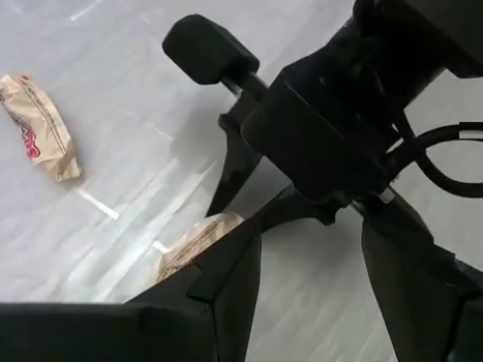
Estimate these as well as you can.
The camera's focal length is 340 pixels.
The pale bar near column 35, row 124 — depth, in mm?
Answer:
209mm
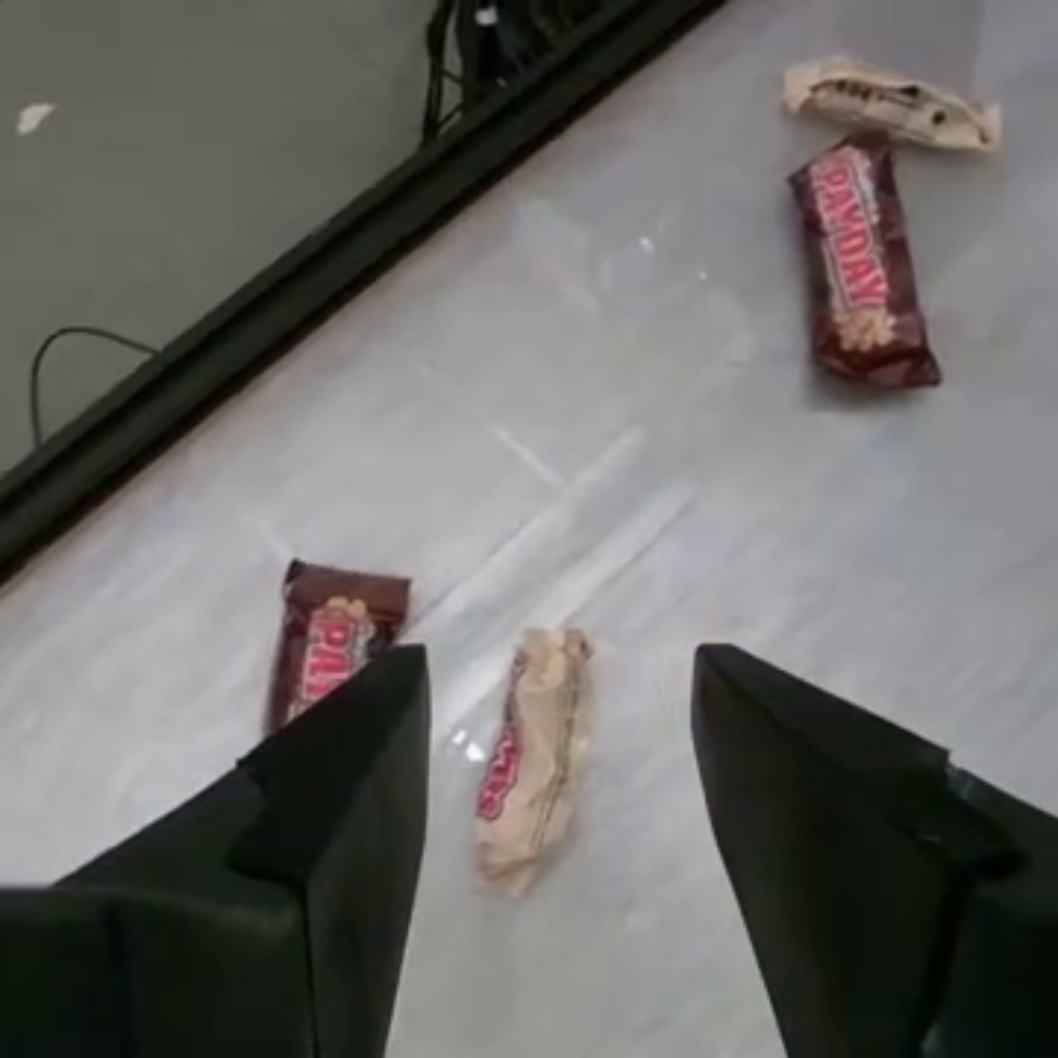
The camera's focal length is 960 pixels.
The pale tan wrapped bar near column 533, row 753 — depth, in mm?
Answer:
279mm
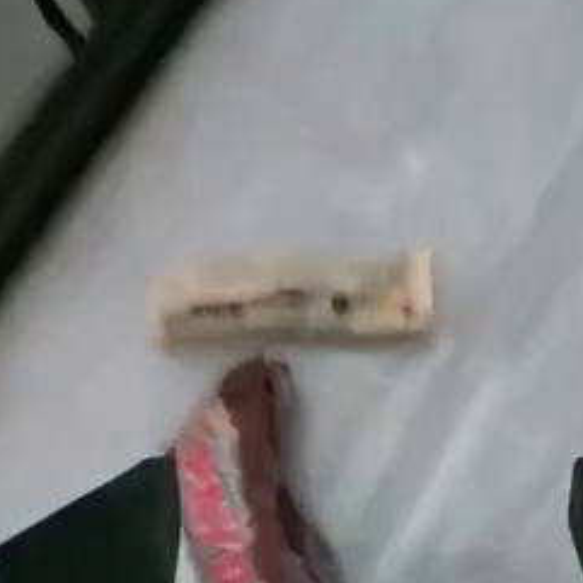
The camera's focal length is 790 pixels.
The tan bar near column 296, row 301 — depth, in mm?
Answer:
204mm
